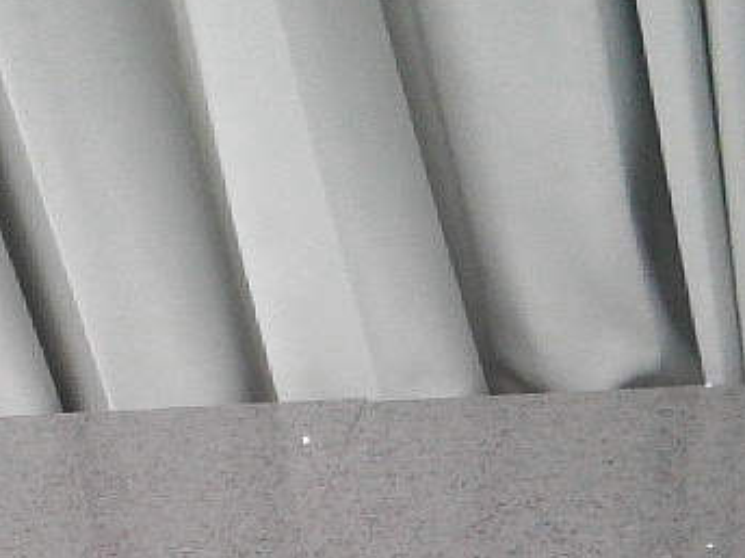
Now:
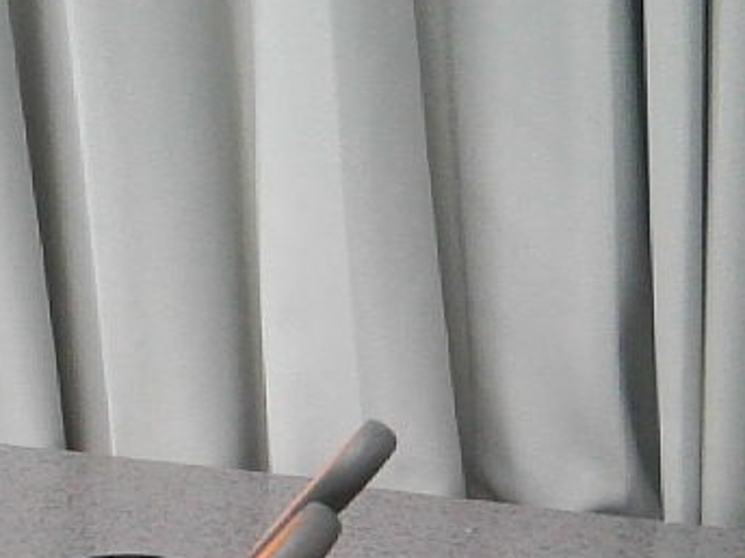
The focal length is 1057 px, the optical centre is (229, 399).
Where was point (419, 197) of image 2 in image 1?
[384, 79]
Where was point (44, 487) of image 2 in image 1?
[44, 461]
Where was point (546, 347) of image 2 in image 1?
[551, 217]
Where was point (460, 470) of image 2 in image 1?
[477, 365]
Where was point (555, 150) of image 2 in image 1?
out of view
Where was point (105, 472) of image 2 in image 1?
[104, 432]
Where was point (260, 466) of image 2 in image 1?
[267, 395]
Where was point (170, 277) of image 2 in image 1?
[131, 215]
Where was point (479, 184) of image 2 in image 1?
[449, 50]
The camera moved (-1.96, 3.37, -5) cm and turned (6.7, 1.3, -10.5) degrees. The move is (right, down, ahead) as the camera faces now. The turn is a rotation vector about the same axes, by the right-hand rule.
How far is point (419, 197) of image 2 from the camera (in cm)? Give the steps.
In image 1: (384, 79)
Lens distortion: small
Corrected for the turn = (384, 79) rotated by (-6.7, -1.3, 10.5) degrees = (399, 240)
Shift in y = 240 - 197 = 43 px
Pixels from centre = 240 - 399 = -159 px
Depth = (focal length * move down - pixels from centre * move ahead) / shift = (1057 * 3.37 - (-159) * (-5)) / 43 = (3562.09 - 795) / 43 = 2767.09 / 43 = 64.4 cm
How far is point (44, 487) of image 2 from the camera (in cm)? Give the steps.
In image 1: (44, 461)
Lens distortion: small
Corrected for the turn = (44, 461) rotated by (-6.7, -1.3, 10.5) degrees = (-3, 548)
Shift in y = 548 - 487 = 61 px
Pixels from centre = 548 - 399 = 149 px
Depth = (focal length * move down - pixels from centre * move ahead) / shift = (1057 * 3.37 - 149 * (-5)) / 61 = (3562.09 - (-745)) / 61 = 4307.09 / 61 = 70.6 cm
